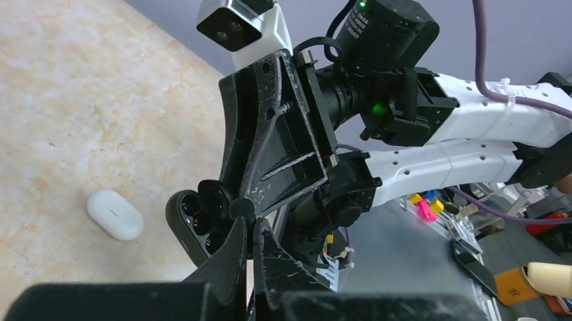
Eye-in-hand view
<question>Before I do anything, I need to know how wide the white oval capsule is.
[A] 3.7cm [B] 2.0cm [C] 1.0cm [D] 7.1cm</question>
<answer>[A]</answer>
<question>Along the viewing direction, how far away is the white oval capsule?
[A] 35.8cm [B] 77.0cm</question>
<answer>[A]</answer>
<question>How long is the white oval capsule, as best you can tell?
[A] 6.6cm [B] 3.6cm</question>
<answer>[A]</answer>
